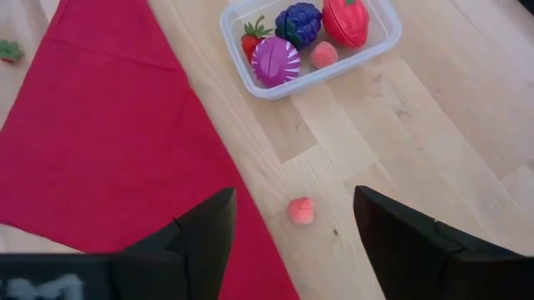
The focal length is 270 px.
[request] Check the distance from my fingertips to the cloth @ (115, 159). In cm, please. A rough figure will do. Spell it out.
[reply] twenty-nine centimetres
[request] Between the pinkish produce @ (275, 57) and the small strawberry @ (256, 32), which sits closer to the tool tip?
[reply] the pinkish produce
